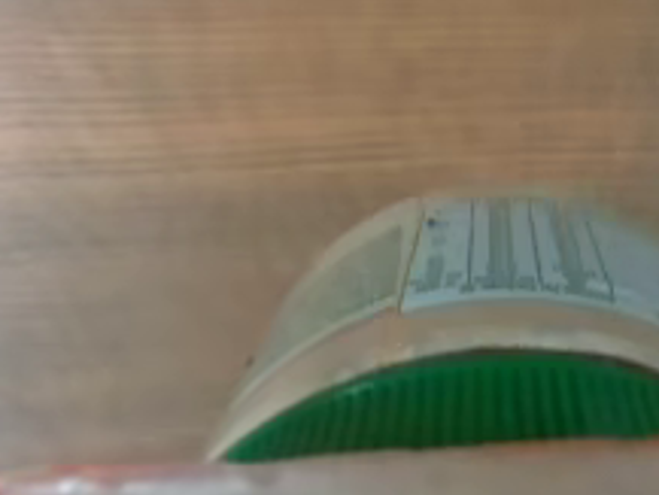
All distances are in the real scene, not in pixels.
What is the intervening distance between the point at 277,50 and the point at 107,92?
1.70 inches

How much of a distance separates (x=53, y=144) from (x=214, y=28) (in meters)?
0.05

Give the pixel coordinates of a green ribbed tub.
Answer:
[460, 402]

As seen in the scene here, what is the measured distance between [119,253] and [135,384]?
0.03m

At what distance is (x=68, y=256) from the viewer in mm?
263

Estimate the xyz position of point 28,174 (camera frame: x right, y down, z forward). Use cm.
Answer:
(-7.2, -1.8, 26.2)

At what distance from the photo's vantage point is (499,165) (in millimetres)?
263

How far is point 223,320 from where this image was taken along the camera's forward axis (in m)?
0.26

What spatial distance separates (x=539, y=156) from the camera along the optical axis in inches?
10.33

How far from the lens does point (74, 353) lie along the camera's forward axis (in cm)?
26.4

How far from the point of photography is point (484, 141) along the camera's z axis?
262mm

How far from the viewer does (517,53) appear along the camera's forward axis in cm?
26.1

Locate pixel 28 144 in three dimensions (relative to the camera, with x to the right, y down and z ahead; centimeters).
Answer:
(-7.2, -2.6, 26.1)

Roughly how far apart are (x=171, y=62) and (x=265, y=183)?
3.8 centimetres

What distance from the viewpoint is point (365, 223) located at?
0.26m
